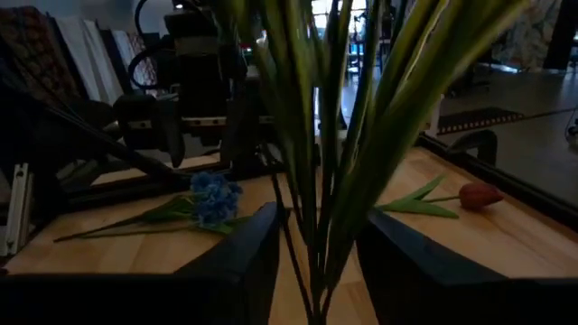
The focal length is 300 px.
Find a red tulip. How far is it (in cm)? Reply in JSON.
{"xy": [480, 194], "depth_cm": 37.9}
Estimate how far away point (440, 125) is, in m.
3.086
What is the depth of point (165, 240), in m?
0.419
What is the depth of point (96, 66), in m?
3.814
